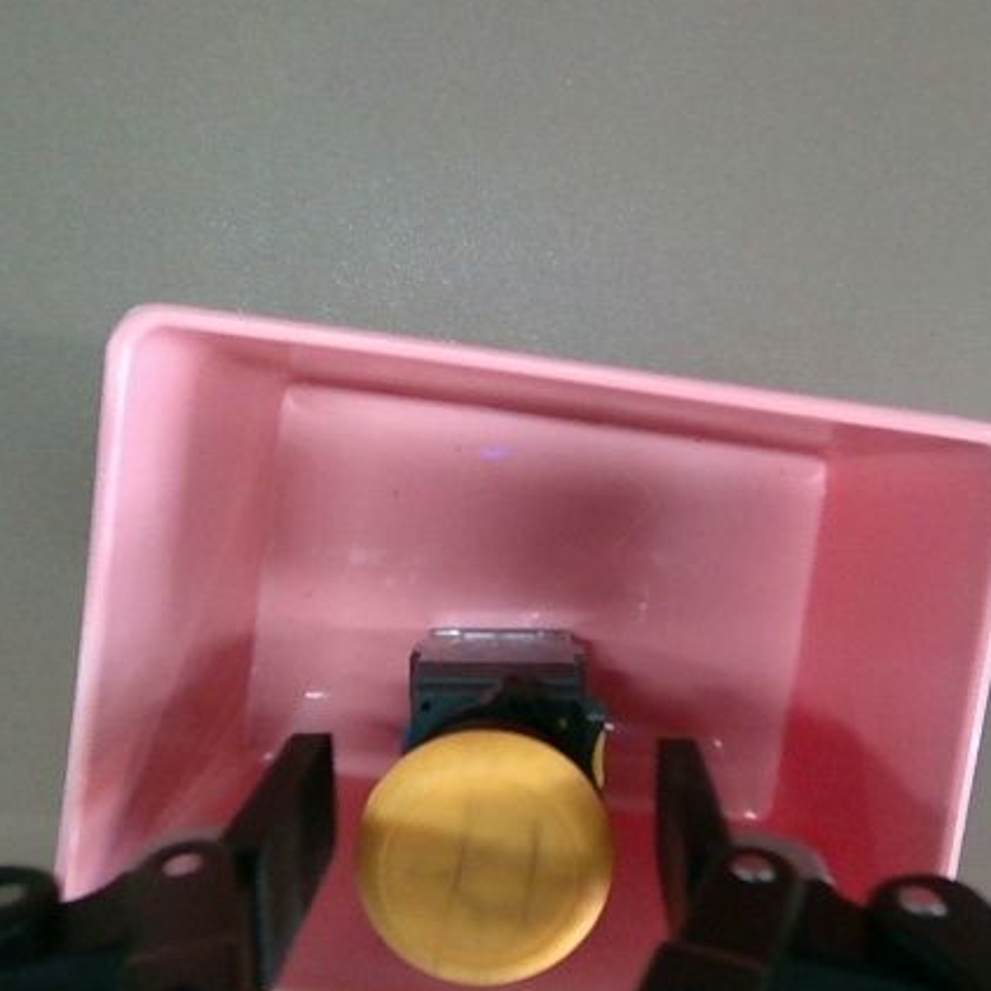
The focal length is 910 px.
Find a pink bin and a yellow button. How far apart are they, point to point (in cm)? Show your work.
Pink bin: at (776, 568), depth ≈ 21.4 cm
Yellow button: at (486, 839), depth ≈ 13.3 cm
Gap in the image plane ≈ 6.9 cm
Depth gap = 21.4 − 13.3 = 8.1 cm
Straight-line distance = √(gap in the image plane² + depth gap²) = √(6.9² + 8.1²) = 10.6 cm
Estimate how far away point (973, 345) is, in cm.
21.3
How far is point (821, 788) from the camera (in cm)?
19.7
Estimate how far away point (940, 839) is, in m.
0.154
